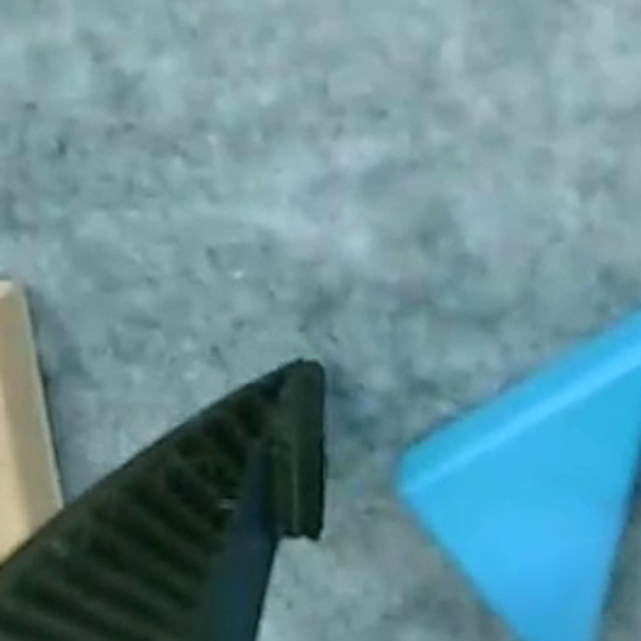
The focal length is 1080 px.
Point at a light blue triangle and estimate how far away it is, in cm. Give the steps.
Location: (516, 485)
Opposite edges: (419, 446), (628, 501)
Apparent span = sqrt((628 - 419)**2 + (501 - 446)**2) = 216 px
True span ~ 2.2 cm
Depth = focal length * true span / apparent span = 1080 * 2.2 / 216 = 11.0 cm
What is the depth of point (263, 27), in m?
0.110
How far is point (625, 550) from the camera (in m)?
0.122
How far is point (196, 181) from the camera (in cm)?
11.5
